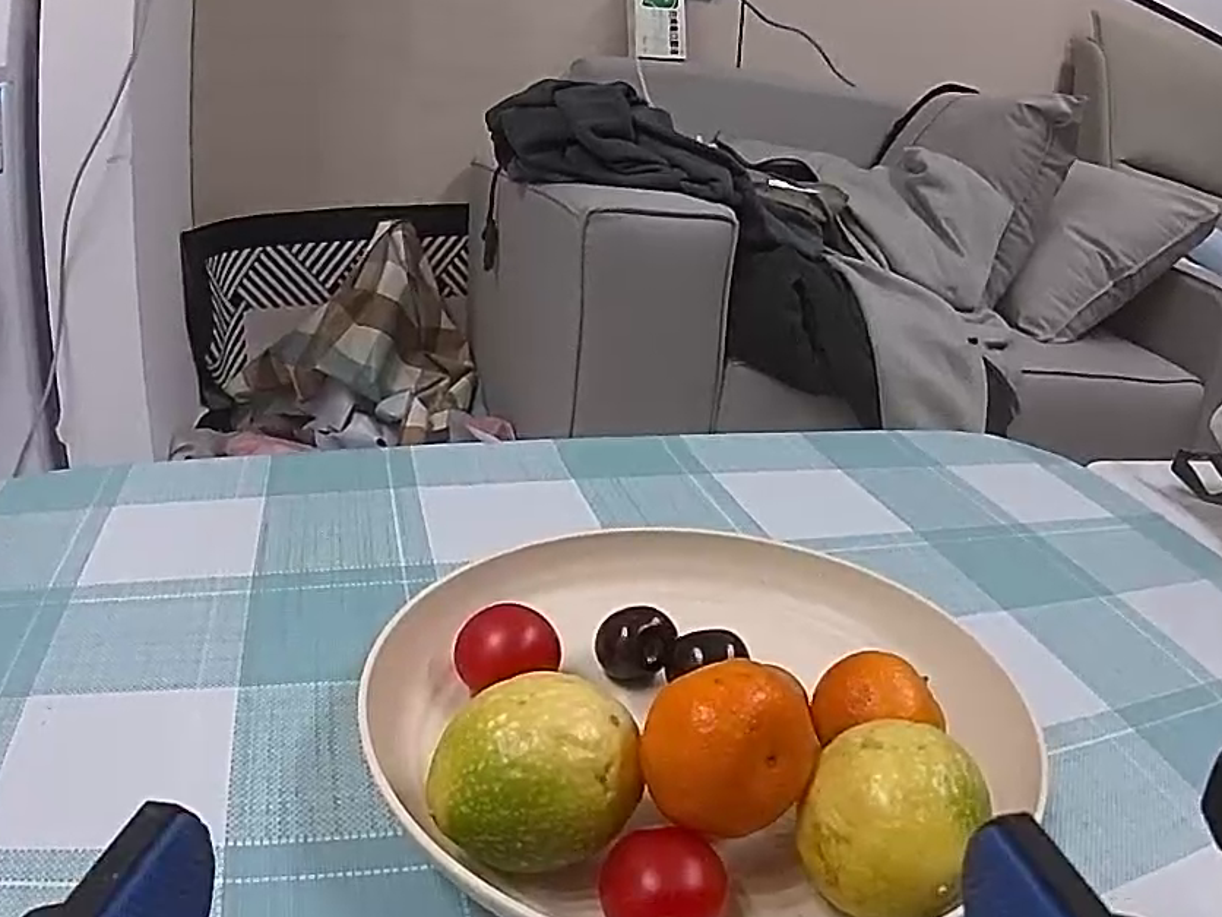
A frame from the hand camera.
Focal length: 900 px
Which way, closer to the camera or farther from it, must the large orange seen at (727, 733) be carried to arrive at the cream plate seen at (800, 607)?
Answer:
farther
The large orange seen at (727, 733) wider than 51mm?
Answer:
no
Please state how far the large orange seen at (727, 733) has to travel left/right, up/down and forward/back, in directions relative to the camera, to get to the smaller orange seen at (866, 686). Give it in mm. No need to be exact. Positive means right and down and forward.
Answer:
[46, -2, 45]
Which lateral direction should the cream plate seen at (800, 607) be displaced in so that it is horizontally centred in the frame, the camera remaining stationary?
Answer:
left
